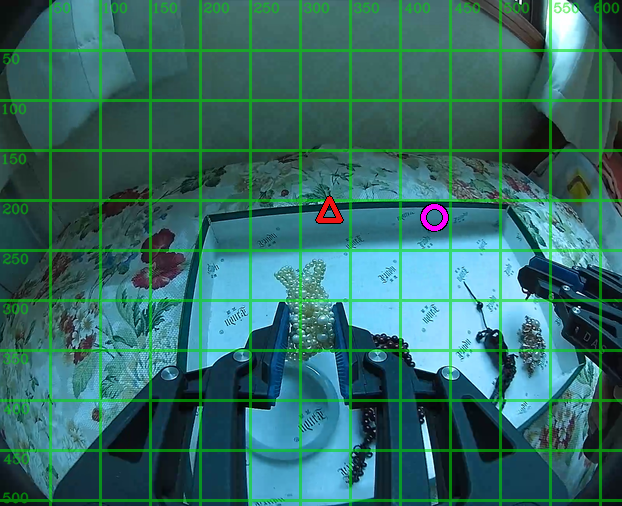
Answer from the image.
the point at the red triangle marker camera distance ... 20.0 centimetres
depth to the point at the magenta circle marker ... 21.8 centimetres
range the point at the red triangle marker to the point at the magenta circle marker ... 11.0 centimetres
